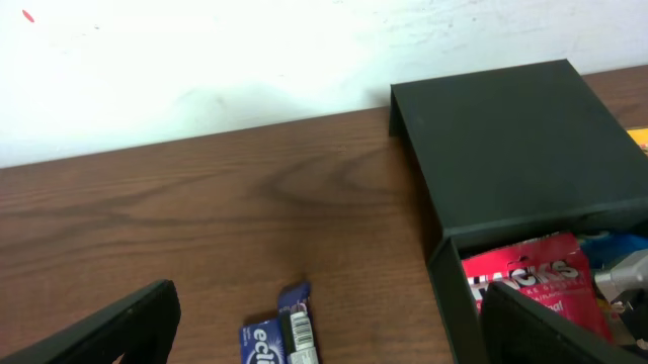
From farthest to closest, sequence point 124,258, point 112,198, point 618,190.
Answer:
1. point 112,198
2. point 124,258
3. point 618,190

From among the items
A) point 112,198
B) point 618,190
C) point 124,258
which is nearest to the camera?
point 618,190

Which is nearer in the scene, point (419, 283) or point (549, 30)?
point (419, 283)

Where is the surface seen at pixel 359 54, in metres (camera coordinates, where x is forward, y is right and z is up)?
(0.414, 0.042, 0.163)

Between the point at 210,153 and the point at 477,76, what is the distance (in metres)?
0.34

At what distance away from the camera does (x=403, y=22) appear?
1.279 ft

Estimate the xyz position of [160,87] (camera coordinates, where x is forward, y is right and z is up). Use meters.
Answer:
(0.413, -0.211, 0.121)

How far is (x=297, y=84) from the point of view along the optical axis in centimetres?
43.5

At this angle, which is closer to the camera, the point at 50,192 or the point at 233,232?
the point at 233,232

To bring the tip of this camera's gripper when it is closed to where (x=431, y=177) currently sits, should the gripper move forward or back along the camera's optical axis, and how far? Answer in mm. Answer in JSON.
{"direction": "forward", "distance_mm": 202}

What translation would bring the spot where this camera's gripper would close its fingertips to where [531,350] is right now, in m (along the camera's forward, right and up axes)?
(-0.023, 0.046, -0.004)

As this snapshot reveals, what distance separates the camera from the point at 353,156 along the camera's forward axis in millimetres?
413

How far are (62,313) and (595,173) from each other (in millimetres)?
532

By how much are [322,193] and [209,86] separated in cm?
20.3

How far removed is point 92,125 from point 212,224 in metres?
0.23

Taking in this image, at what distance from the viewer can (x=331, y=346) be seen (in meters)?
0.30

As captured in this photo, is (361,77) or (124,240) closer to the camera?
(124,240)

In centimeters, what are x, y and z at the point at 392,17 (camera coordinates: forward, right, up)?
(38.3, 7.7, 19.4)

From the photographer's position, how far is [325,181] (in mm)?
396

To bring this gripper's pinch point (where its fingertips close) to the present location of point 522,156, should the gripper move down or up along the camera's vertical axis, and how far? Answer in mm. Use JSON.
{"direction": "up", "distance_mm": 58}

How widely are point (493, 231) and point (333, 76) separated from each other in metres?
0.28

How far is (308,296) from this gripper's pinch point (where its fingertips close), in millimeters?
235

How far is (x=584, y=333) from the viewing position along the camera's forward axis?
65 millimetres

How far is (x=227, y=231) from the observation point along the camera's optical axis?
0.37m

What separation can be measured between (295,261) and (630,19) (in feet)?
1.75

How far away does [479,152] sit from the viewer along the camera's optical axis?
30.9 cm

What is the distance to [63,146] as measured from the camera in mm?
459
